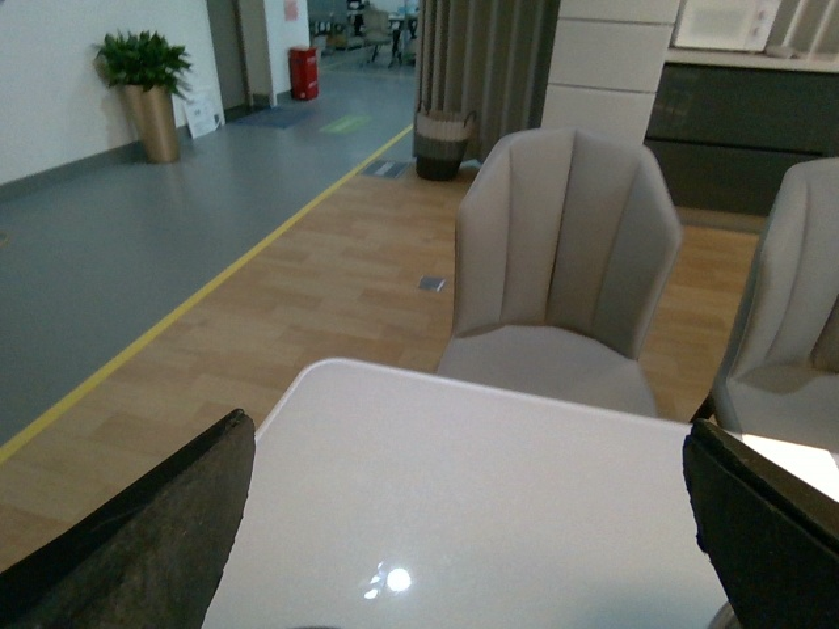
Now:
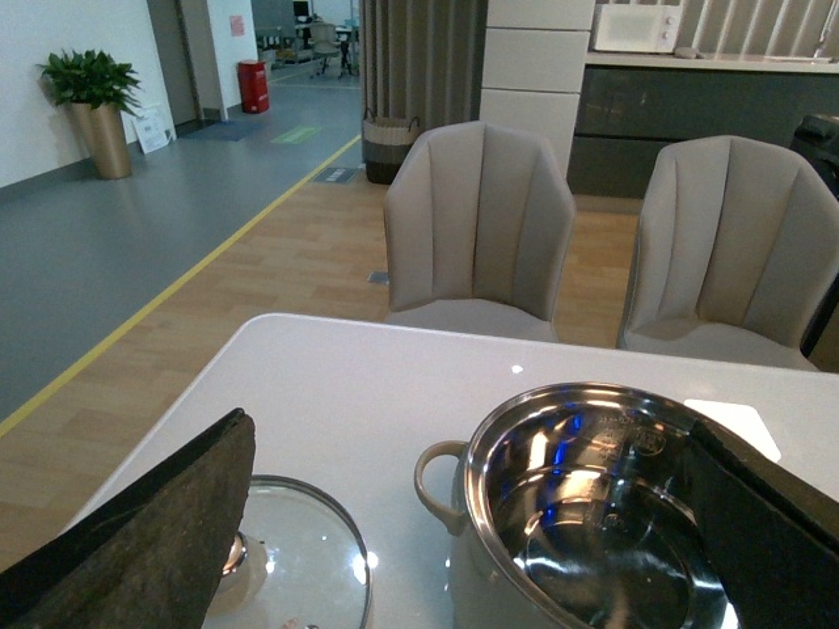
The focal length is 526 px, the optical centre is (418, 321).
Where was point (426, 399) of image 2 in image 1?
[537, 500]
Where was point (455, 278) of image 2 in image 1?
[528, 302]
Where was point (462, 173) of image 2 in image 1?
[546, 185]
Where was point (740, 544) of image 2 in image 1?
on the gripper
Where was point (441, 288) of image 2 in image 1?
[510, 313]
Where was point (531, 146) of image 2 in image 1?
[630, 158]
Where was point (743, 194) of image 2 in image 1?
out of view
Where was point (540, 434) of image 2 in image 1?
out of view
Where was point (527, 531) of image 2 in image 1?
out of view
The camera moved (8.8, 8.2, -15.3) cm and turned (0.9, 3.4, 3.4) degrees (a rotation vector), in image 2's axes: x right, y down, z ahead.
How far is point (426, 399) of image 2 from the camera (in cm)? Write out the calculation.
Match in image 1: (537, 500)
Lens distortion: small
Without the rotation = (537, 500) rotated by (-0.9, -3.4, -3.4) degrees = (516, 501)
Parallax in y = 501 − 399 = 102 px
Pixels from centre = 501 − 321 = 180 px
Depth = (focal length × move down − pixels from centre × move ahead) / parallax = (526 × 8.2 − 180 × (-15.3)) / 102 = (4313.2 − (-2754)) / 102 = 7067.2 / 102 = 69.3 cm
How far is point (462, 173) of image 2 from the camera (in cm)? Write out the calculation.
Match in image 1: (546, 185)
Lens distortion: small
Without the rotation = (546, 185) rotated by (-0.9, -3.4, -3.4) degrees = (505, 189)
Parallax in x = 505 − 462 = 43 px
Pixels from centre = 505 − 418 = 87 px
Depth = (focal length × move right − pixels from centre × move ahead) / parallax = (526 × 8.8 − 87 × (-15.3)) / 43 = (4628.8 − (-1331.1)) / 43 = 5959.9 / 43 = 138.6 cm
